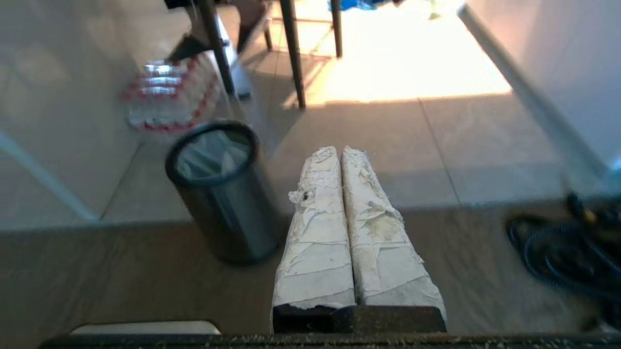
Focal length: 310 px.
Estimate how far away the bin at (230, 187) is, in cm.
79.3
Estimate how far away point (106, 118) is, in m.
1.04
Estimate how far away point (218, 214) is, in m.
0.67
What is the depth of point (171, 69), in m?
1.18
